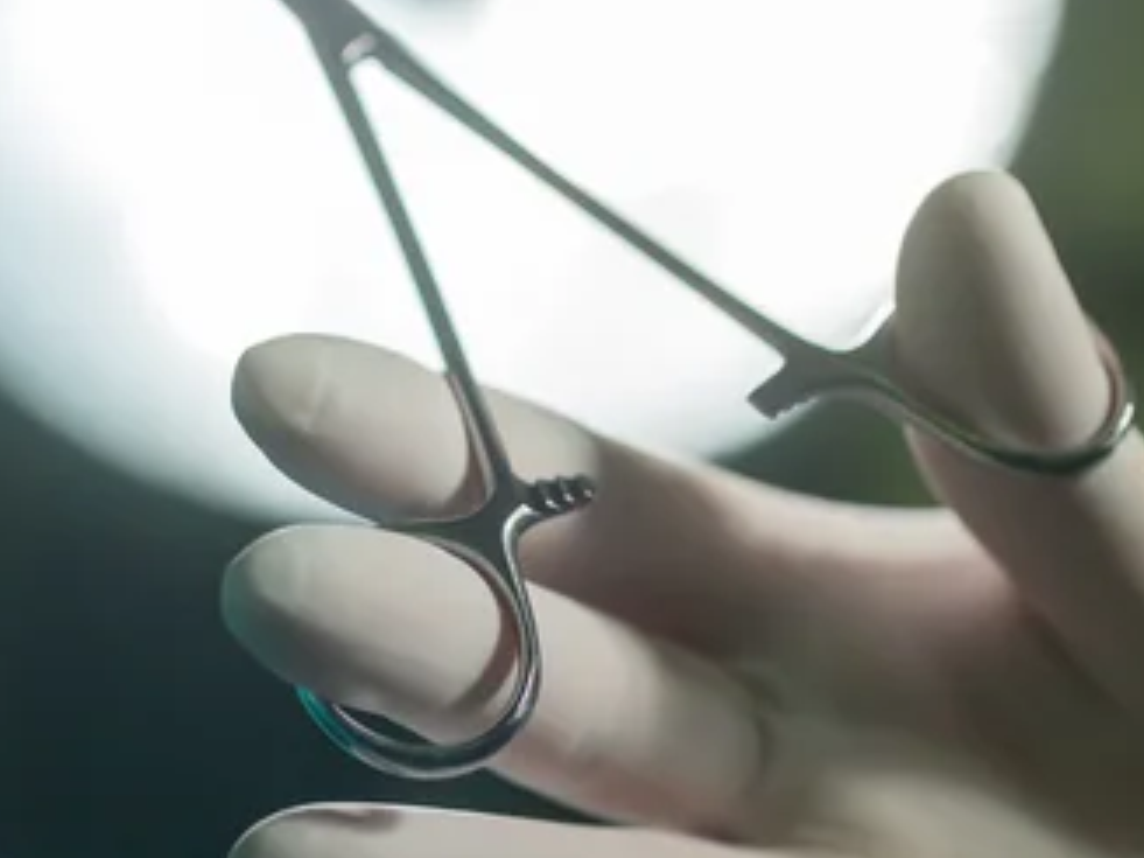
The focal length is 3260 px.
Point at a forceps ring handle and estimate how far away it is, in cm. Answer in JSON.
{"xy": [516, 607], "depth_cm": 36.1}
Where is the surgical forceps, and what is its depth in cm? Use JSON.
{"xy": [491, 457], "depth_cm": 36.6}
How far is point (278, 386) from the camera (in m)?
0.360
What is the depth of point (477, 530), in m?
0.364
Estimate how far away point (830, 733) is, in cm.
38.7
